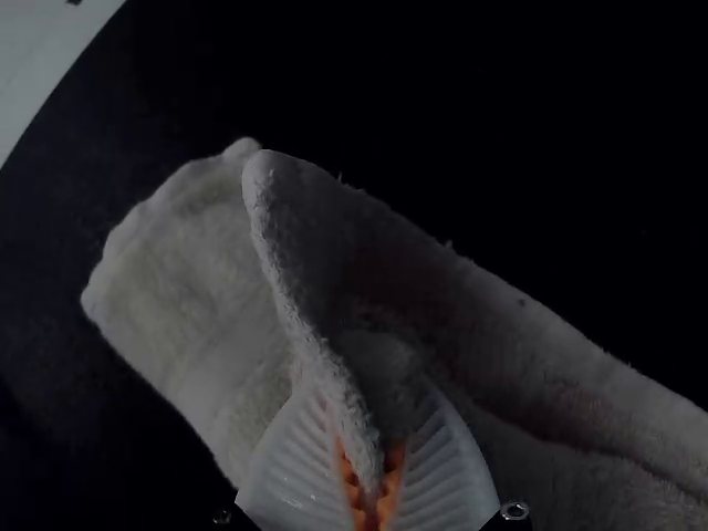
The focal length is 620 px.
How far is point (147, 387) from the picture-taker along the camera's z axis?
26.0cm

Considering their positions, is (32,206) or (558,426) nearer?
(558,426)

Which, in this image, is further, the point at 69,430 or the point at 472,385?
the point at 69,430

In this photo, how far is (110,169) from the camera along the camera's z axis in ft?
1.064

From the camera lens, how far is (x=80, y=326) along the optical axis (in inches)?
11.52

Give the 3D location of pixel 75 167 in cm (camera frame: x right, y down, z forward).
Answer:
(-18.2, -7.0, 34.5)

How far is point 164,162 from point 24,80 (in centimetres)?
33.2

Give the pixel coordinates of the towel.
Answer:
(187, 288)

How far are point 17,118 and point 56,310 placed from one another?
0.268 metres

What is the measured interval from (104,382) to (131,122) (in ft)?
0.513

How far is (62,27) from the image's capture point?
502 millimetres

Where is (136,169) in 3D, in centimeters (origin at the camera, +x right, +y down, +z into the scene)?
(-12.4, -5.9, 31.2)

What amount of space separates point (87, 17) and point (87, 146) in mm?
228

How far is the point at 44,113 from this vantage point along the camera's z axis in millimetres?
401

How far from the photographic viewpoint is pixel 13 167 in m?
0.395

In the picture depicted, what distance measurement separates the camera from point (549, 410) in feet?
0.487

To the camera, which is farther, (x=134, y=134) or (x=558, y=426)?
(x=134, y=134)

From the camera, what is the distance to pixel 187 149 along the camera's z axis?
0.968 ft
